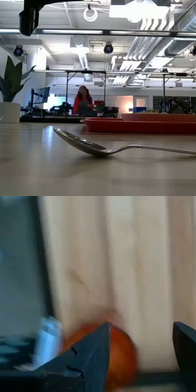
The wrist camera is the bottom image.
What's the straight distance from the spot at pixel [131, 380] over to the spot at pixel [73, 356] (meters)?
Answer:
approximately 0.281 m
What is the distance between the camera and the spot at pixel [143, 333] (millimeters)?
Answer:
approximately 315 mm
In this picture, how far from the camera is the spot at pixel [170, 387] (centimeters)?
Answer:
approximately 30.3 cm
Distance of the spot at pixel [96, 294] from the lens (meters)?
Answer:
approximately 0.311 m
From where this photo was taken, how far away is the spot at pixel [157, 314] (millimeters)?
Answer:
approximately 307 mm
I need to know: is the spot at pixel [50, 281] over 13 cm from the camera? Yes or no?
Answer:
yes
